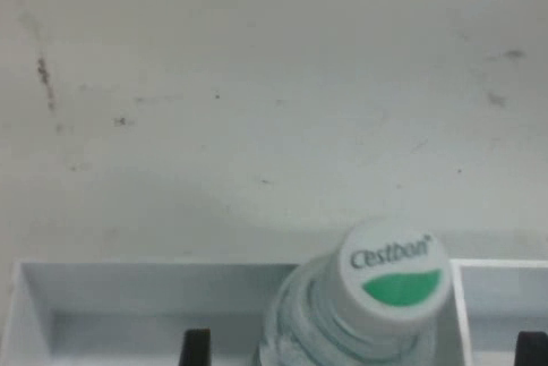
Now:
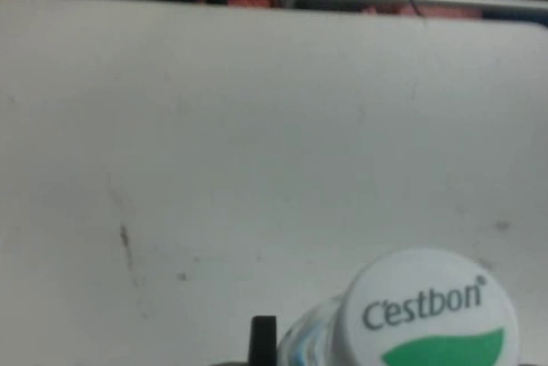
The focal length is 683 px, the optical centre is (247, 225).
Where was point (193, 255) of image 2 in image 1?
[133, 94]
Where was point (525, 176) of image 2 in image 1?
out of view
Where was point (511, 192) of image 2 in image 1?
[522, 15]
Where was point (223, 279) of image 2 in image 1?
[173, 123]
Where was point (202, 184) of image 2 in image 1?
[141, 6]
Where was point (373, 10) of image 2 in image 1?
out of view
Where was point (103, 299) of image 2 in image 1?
[18, 150]
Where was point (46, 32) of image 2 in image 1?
out of view
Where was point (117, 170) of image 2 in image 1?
out of view
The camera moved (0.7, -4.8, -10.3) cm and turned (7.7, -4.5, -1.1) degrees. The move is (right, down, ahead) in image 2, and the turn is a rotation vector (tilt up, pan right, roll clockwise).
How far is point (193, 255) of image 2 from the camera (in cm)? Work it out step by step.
Match in image 1: (133, 94)
Lens distortion: small
Without the rotation = (133, 94) rotated by (-7.7, 4.5, 1.1) degrees = (191, 187)
Parallax in y = 187 - 255 = -68 px
Pixels from centre = 187 - 225 = -38 px
Depth = (focal length * move down - pixels from centre * move ahead) / parallax = (683 * (-4.8) - (-38) * (-10.3)) / (-68) = (-3278.4 - 391.4) / (-68) = -3669.8 / (-68) = 54.0 cm
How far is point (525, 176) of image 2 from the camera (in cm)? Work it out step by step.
Match in image 1: out of view, so can't triangulate
Estimated depth: about 57.6 cm
